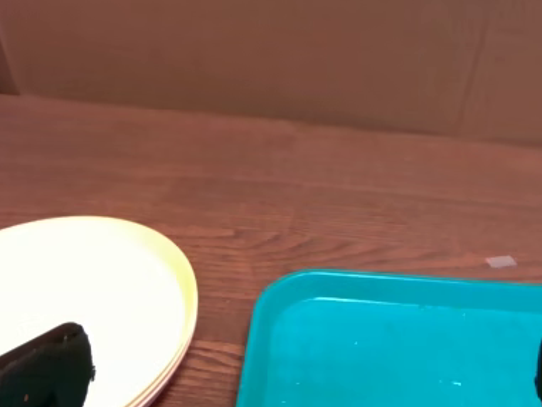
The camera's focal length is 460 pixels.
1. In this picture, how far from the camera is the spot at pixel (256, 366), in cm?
I'd estimate 27.6 centimeters.
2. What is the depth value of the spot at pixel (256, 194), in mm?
The camera is 457 millimeters from the spot at pixel (256, 194).
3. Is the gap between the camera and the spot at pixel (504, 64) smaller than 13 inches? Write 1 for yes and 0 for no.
0
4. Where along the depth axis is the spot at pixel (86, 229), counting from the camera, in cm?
It's about 35.2 centimeters away.
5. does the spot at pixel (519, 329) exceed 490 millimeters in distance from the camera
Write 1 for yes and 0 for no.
0
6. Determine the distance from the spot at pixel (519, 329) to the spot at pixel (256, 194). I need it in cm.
Estimated: 25.7 centimeters.
